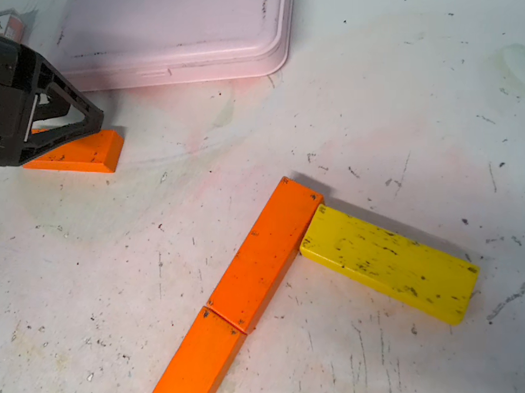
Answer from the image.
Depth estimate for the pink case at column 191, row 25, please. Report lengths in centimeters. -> The camera is 30 centimeters from the pink case at column 191, row 25.
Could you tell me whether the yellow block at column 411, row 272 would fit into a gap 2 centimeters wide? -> no
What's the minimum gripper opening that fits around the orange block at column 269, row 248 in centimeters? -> Maybe 3 centimeters.
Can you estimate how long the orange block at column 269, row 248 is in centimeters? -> 9 centimeters.
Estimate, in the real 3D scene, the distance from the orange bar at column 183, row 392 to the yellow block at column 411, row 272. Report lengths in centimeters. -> Approximately 14 centimeters.
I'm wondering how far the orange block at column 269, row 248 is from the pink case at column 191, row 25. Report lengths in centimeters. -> Around 17 centimeters.
